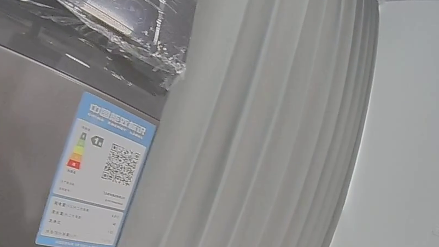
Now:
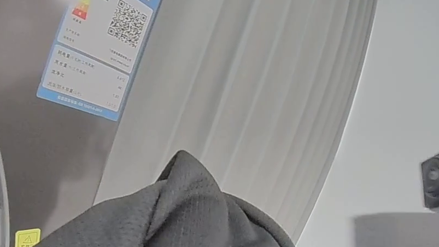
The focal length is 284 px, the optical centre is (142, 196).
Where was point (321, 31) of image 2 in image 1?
[322, 93]
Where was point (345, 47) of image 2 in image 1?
[346, 105]
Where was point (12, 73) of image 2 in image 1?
[11, 225]
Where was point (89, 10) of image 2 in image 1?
[83, 159]
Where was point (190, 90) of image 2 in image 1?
[193, 165]
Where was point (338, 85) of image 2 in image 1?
[341, 143]
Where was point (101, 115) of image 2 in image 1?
out of view
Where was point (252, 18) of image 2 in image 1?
[254, 89]
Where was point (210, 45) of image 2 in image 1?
[212, 119]
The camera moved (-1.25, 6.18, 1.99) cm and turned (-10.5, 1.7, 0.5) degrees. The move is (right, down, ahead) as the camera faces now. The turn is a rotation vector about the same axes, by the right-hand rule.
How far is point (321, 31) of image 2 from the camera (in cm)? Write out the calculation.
Same point in image 1: (322, 93)
Lens distortion: too large to triangulate
Estimated depth ≈ 115.3 cm
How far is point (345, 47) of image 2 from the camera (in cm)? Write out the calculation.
Same point in image 1: (346, 105)
Lens distortion: too large to triangulate
Estimated depth ≈ 141.8 cm
